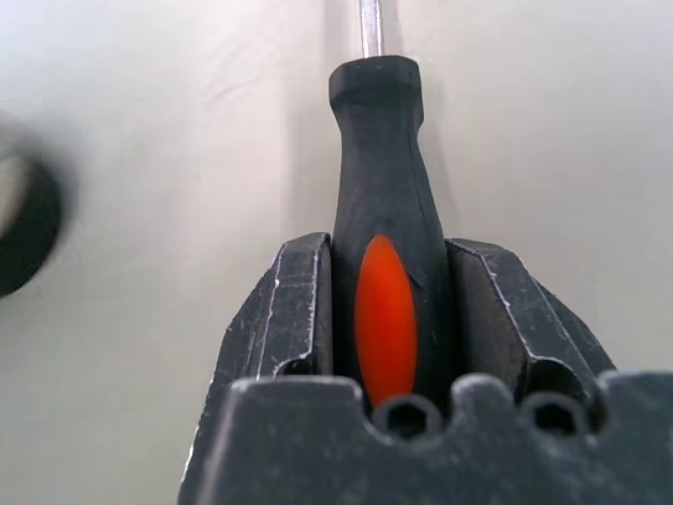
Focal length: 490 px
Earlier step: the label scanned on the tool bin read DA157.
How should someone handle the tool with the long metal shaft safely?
Hold it by the handle and keep the metal tip pointed away from people.
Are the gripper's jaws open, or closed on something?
Closed around a handle
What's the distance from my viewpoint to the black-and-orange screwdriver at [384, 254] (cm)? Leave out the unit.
8.3
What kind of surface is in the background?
A plain, pale, smooth surface
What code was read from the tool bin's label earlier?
DA157
